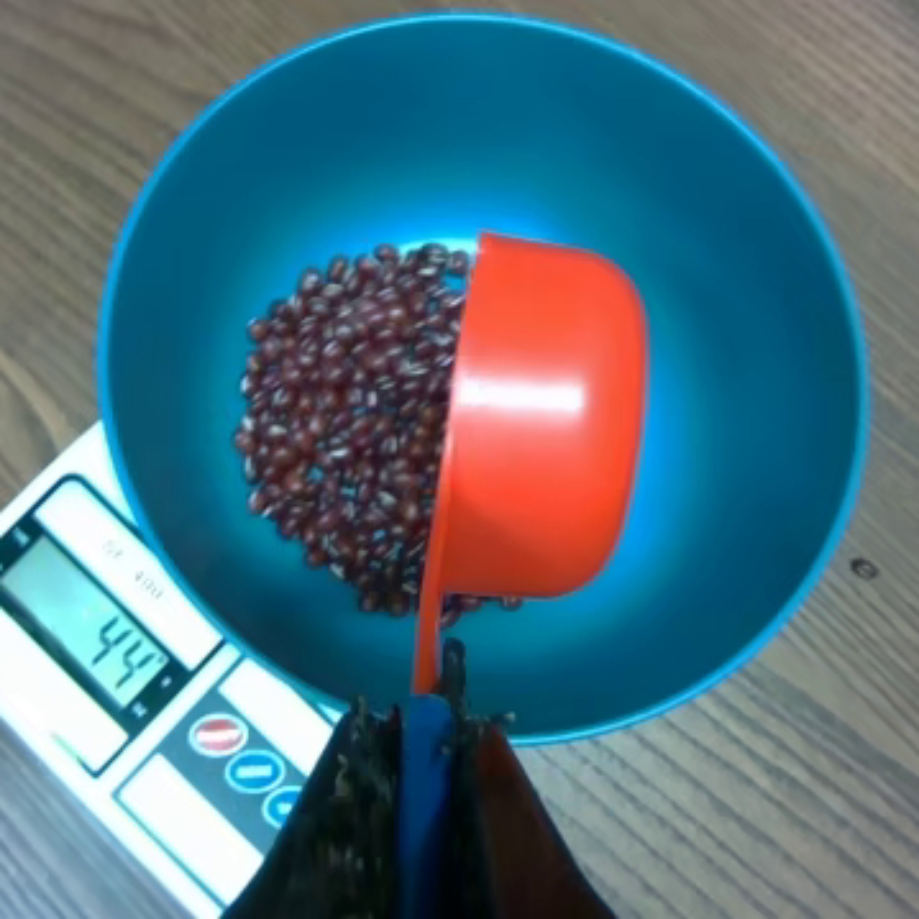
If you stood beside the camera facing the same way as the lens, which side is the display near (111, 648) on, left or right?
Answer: left
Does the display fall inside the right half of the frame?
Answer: no
